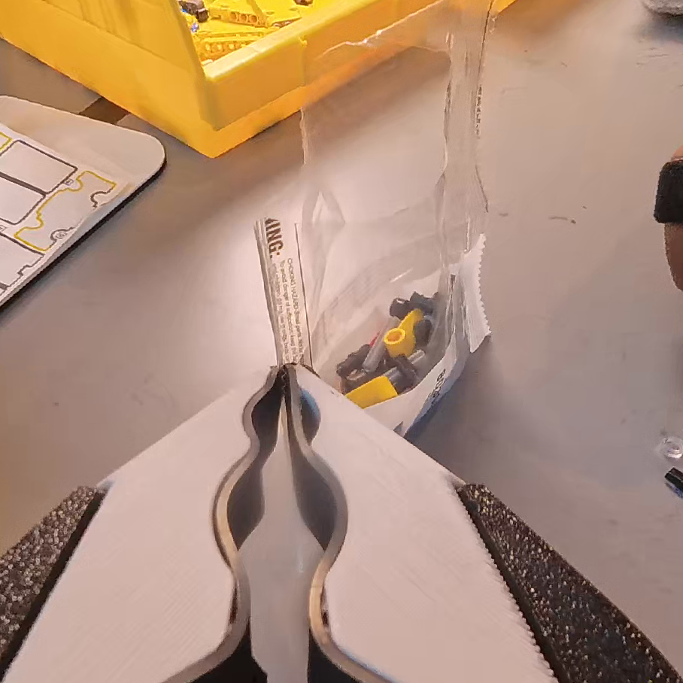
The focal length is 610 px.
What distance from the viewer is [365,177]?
0.130m

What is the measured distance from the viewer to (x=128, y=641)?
6.5cm

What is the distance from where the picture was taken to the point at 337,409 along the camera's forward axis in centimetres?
11.5

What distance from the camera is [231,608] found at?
0.231 feet

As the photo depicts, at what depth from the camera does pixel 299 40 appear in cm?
33.9

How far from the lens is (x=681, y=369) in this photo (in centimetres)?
25.0

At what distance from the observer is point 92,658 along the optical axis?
63 mm

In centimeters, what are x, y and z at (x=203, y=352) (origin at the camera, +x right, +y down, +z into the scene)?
(-6.0, 0.8, 25.7)

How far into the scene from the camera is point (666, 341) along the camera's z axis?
259 mm

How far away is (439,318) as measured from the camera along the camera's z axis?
19.4 centimetres

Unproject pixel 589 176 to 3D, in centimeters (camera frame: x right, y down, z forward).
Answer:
(12.4, -7.8, 34.0)
